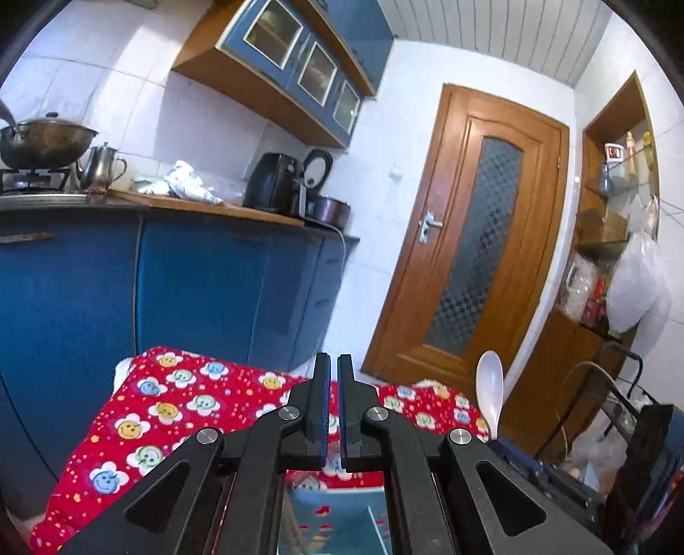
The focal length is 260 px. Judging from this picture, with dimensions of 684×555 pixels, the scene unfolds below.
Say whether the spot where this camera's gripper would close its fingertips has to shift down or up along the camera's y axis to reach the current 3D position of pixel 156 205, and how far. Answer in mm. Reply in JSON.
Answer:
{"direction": "up", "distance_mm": 207}

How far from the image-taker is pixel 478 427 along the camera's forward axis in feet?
1.19

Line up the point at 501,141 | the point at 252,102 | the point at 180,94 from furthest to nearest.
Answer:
the point at 501,141 > the point at 252,102 > the point at 180,94

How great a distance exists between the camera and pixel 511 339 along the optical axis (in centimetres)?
124.6

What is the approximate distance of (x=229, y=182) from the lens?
1.15 meters

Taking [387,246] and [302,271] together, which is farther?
[387,246]

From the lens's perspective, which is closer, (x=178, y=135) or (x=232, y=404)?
(x=232, y=404)

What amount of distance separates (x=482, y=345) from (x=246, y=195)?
1463 mm

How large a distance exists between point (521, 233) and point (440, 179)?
0.55 m

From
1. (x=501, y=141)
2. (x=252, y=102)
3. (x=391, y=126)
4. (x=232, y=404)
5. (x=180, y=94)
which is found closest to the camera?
(x=232, y=404)

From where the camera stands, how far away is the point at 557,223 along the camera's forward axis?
1056mm

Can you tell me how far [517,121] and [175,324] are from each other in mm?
1910

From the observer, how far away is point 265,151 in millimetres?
1264

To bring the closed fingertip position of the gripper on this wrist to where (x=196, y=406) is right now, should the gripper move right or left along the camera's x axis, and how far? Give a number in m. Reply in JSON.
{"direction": "left", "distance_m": 0.168}

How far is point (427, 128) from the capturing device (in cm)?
127.5

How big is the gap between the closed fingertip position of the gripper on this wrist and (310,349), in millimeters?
1424

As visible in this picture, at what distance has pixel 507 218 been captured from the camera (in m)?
1.19

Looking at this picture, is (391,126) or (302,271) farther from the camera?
(391,126)

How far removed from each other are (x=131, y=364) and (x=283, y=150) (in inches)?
56.24

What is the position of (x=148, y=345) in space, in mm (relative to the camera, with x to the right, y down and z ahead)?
(-458, 128, 516)

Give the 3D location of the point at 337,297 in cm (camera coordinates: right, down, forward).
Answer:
(0.8, 3.1, 162.8)

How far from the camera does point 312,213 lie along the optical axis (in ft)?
4.41

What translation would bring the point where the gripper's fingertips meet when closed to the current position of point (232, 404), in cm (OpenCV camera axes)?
(-13.0, 10.6, 16.2)

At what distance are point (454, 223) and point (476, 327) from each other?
0.59 meters

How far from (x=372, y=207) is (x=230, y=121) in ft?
3.02

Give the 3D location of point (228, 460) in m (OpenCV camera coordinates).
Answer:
(-0.030, 0.047, 0.059)

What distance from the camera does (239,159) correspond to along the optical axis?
3.711 ft
